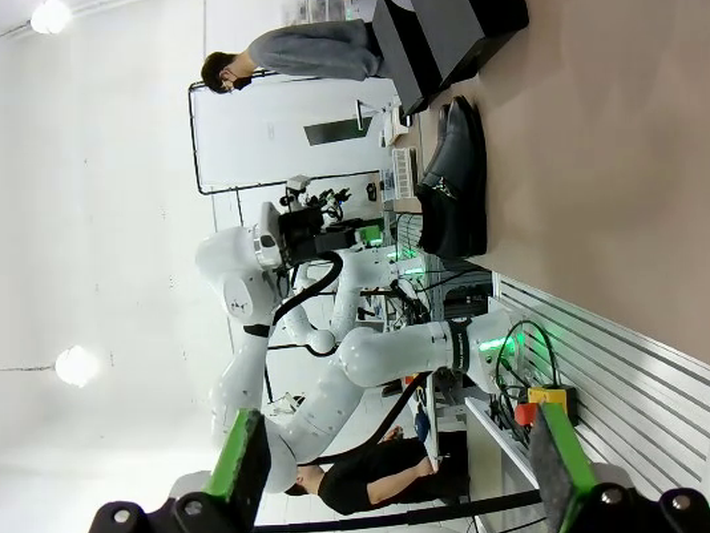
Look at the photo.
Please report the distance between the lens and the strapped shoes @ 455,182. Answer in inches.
Somewhere near 29.6 inches.
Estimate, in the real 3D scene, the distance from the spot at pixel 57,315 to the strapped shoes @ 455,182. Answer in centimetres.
roughly 529.8 centimetres
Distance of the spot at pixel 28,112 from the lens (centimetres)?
That's 443.6 centimetres.
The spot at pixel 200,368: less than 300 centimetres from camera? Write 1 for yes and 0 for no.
0
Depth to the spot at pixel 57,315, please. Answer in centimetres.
It's about 467.3 centimetres away.
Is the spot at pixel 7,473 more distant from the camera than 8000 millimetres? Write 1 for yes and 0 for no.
0
